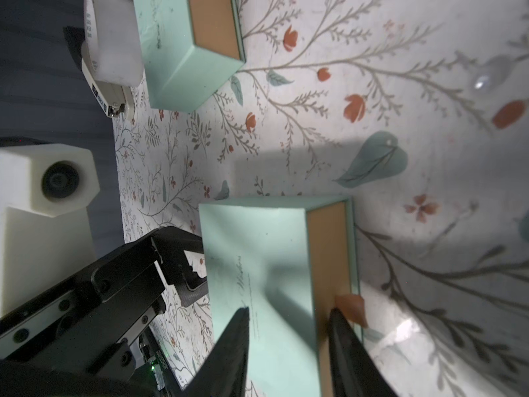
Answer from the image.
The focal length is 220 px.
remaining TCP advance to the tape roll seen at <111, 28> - 0.24 m
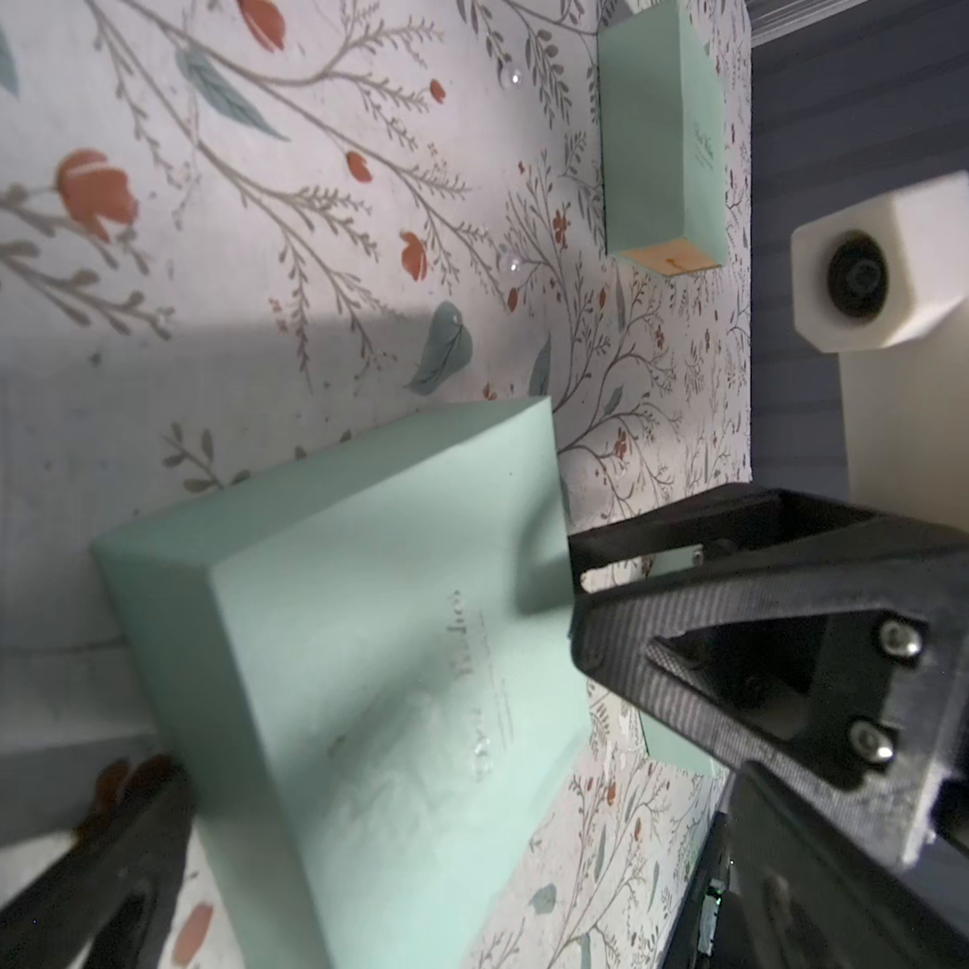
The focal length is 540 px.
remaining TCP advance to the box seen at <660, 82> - 0.22 m
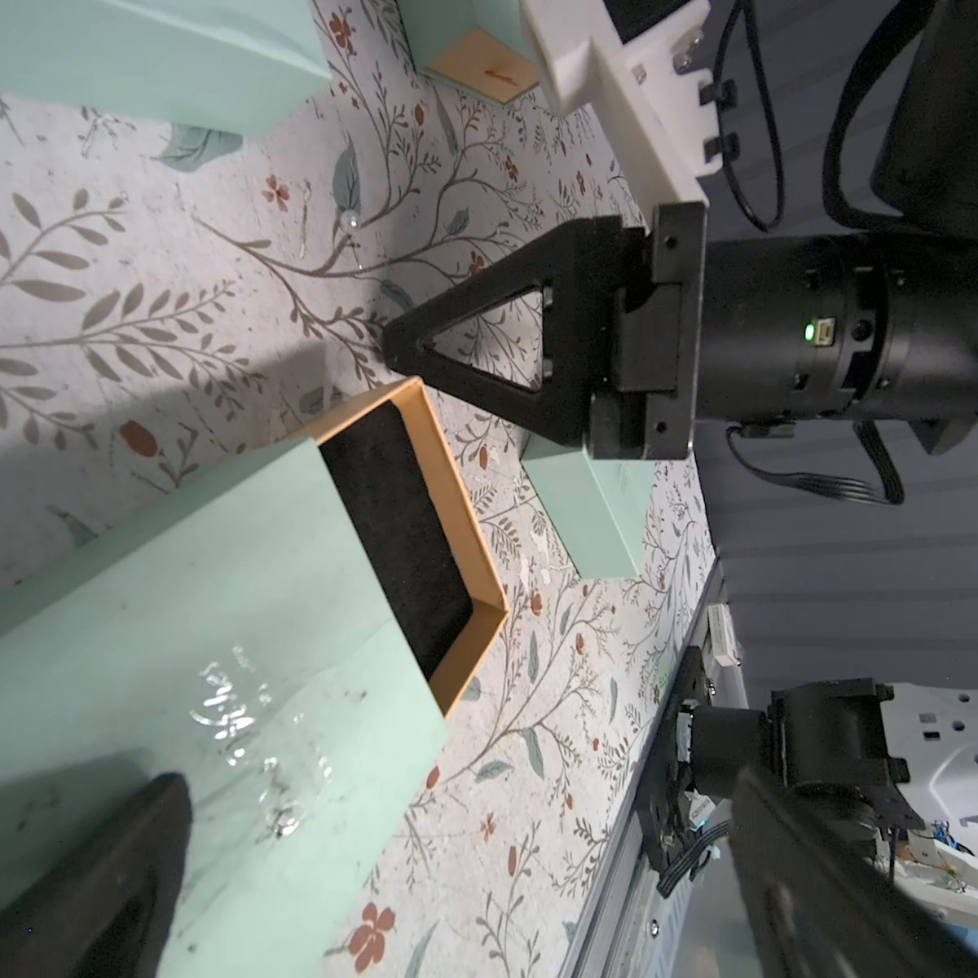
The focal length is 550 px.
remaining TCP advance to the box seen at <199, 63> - 0.10 m
